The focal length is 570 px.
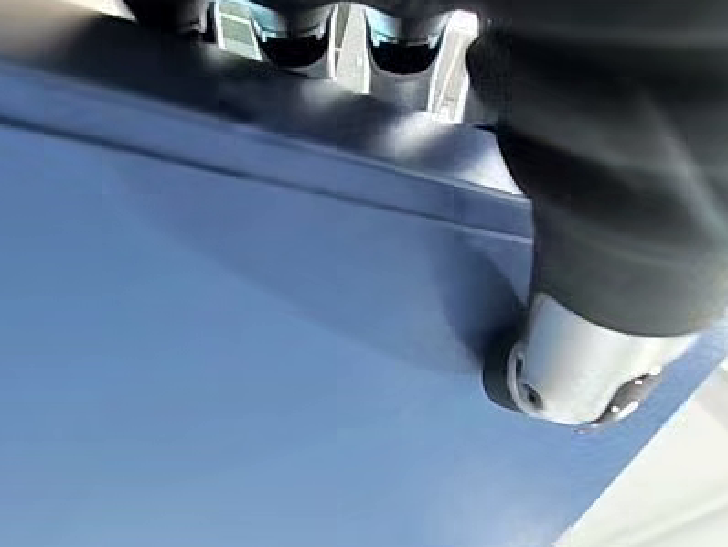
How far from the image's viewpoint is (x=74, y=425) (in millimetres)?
87

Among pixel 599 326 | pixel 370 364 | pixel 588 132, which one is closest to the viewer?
pixel 588 132

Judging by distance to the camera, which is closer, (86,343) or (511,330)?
(86,343)

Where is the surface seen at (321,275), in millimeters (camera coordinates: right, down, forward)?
(-7, 0, 90)

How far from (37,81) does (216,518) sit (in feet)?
0.263

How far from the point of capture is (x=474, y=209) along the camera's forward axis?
3.73 inches

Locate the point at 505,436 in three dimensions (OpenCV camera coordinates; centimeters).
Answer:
(3.2, 3.7, 12.9)

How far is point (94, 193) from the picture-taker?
75 mm

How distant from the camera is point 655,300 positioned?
0.244ft

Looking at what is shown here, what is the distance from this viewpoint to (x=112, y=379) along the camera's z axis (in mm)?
85

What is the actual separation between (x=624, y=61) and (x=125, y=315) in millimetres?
69

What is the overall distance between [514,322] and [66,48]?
0.087m

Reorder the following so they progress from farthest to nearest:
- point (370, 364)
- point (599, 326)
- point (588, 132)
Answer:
point (370, 364)
point (599, 326)
point (588, 132)

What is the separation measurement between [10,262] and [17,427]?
1.01 inches

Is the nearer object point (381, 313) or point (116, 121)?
point (116, 121)

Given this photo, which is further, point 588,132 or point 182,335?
point 182,335

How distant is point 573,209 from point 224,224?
0.046 m

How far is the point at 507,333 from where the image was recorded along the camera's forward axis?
11.4cm

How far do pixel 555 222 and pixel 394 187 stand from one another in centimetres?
2.6

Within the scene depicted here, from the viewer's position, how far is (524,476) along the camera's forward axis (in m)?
0.141

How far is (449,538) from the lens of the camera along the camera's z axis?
0.142 m

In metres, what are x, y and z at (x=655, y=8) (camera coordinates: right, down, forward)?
(0.022, -0.020, 0.045)

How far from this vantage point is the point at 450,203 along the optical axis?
0.092 meters
